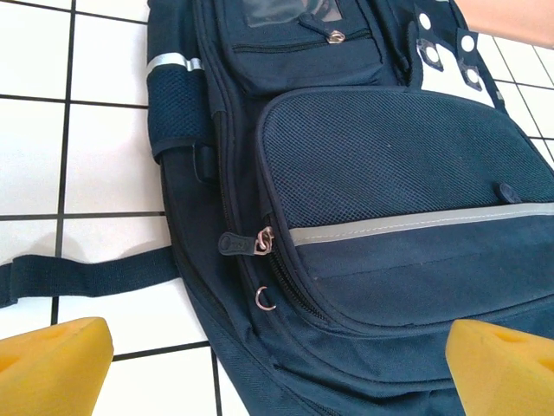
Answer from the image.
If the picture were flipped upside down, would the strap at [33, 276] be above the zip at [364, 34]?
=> Yes
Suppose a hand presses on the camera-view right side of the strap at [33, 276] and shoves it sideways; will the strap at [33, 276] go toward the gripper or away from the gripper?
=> Away from the gripper
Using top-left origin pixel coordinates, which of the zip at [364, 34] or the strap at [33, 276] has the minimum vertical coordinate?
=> The zip
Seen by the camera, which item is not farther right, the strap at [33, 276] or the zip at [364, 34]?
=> The strap
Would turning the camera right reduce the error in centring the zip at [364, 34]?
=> Yes
